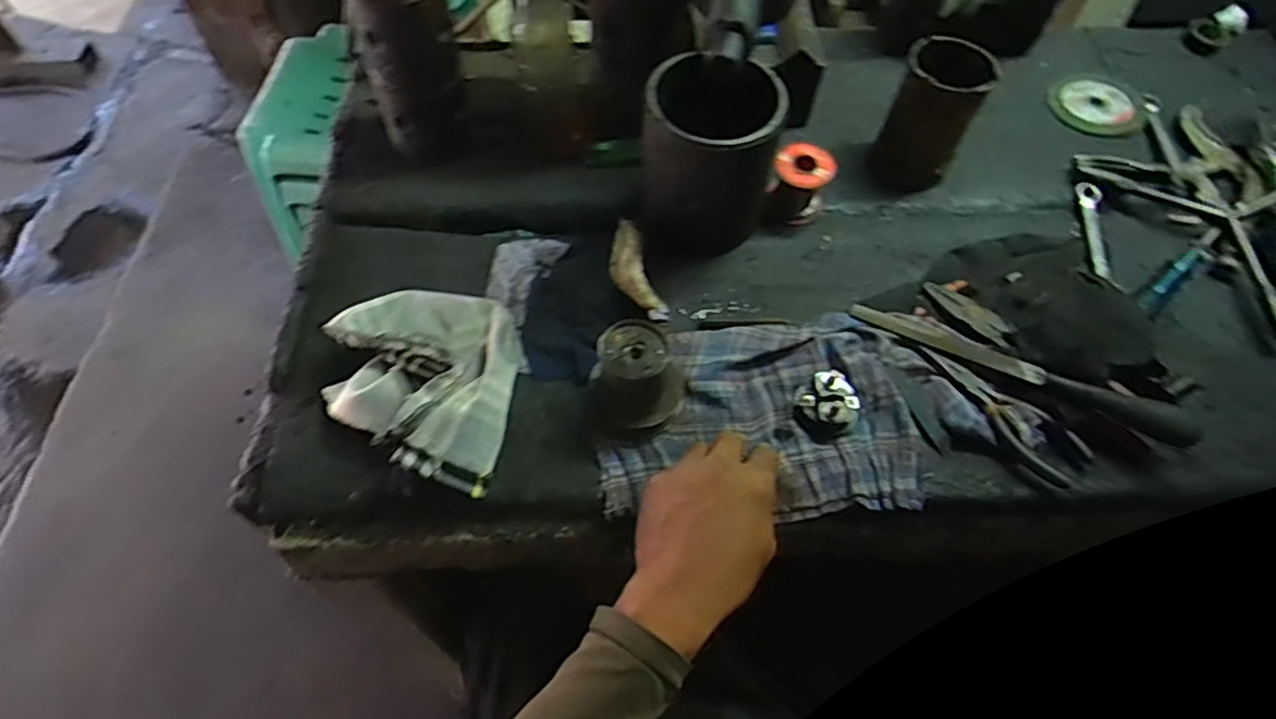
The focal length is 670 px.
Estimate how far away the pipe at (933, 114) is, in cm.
61.7
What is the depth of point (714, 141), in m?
0.52
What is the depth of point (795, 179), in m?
0.59
